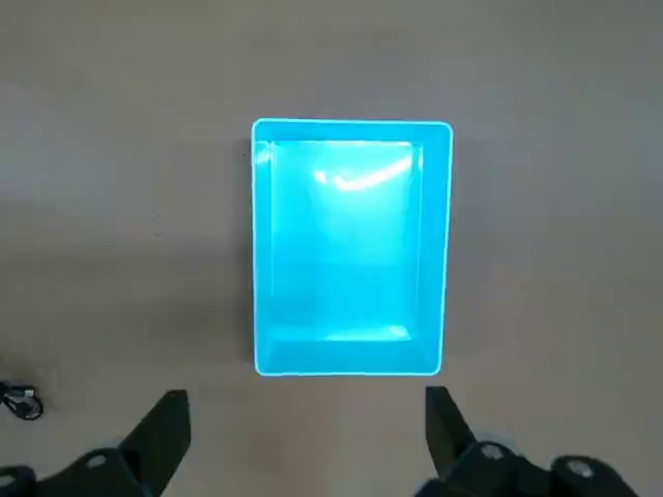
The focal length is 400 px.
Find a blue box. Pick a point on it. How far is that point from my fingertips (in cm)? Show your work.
Where the fingertips would meet: pixel (310, 390), depth ≈ 15.6 cm
Blue box: pixel (353, 250), depth ≈ 59.1 cm
Forward = object depth - fingertip depth = 59.1 - 15.6 = 43.5 cm
Right of the fingertips ≈ 3.9 cm
Down from the fingertips ≈ -5.5 cm
Distance = √(forward² + right² + down²) = √(43.5² + 3.9² + (-5.5)²) = 44.0 cm
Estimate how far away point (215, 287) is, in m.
0.590
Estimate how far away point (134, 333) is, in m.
0.593
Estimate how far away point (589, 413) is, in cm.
62.7
